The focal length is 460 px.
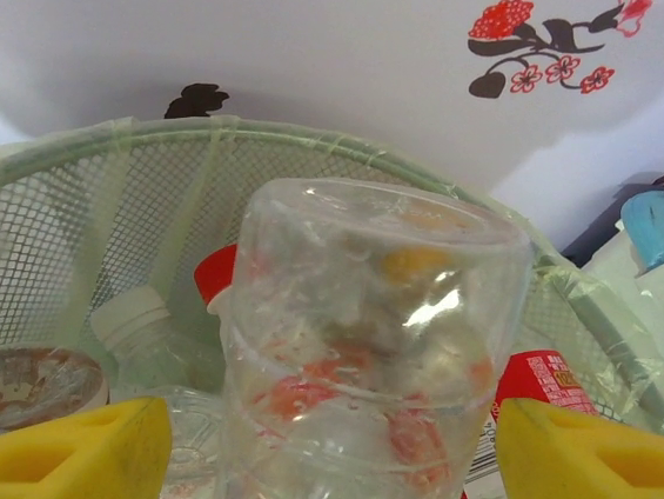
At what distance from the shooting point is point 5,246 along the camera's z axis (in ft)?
0.621

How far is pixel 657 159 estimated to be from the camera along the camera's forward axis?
399 mm

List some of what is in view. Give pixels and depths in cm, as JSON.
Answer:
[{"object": "bin", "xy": [105, 199], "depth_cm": 18.9}]

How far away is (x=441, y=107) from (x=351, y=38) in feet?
0.274

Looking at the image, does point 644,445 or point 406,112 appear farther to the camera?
point 406,112

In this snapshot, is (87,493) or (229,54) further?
(229,54)

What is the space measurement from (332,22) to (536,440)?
8.28 inches

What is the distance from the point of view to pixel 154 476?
0.087m

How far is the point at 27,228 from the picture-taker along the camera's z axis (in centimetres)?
18.8

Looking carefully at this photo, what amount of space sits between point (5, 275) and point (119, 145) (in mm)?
84

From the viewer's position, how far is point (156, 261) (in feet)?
0.713

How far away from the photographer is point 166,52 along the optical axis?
8.64 inches

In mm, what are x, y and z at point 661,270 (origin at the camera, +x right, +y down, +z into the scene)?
(259, 16, 363)

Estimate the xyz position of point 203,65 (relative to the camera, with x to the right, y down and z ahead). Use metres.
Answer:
(-0.064, -0.093, 0.230)

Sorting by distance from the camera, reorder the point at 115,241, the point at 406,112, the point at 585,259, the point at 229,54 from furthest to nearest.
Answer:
the point at 585,259 > the point at 406,112 > the point at 229,54 > the point at 115,241

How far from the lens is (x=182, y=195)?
7.78 inches

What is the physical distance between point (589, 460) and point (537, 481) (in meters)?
0.011

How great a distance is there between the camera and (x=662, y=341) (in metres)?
0.368
